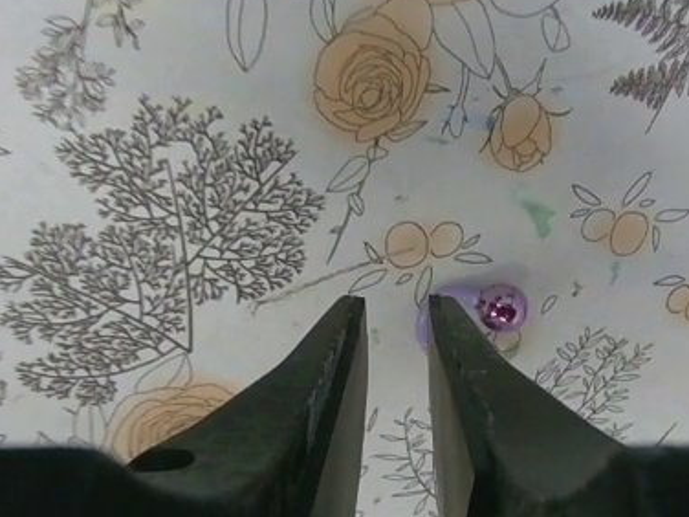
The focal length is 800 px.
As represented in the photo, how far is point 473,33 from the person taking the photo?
6.94 inches

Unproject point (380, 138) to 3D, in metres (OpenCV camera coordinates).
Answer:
(0.009, -0.028, 0.184)

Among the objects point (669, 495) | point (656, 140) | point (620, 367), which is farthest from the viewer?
point (620, 367)

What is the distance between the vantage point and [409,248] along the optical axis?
0.198 meters

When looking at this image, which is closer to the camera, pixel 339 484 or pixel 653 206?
pixel 339 484

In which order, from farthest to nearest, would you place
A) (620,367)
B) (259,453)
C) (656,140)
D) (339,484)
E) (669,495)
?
(620,367), (656,140), (339,484), (259,453), (669,495)

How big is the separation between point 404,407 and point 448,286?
3.8cm

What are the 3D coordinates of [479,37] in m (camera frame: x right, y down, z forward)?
(0.031, -0.050, 0.177)

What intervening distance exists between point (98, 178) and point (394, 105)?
0.068m

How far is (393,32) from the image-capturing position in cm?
17.3

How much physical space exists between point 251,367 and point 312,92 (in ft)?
0.237

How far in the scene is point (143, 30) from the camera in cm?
16.5

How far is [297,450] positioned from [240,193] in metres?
0.111

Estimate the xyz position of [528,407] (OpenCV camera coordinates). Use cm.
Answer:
(2.1, 1.7, 9.0)

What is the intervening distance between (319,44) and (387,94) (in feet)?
0.063

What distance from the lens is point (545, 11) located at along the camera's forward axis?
177 mm

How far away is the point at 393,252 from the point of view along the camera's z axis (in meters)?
0.197

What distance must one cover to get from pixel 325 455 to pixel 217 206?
10.2 centimetres

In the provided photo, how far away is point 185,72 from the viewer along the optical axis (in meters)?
0.170

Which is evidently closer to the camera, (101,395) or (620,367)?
(101,395)

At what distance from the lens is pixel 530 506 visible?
0.139ft

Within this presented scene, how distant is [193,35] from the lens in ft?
0.548
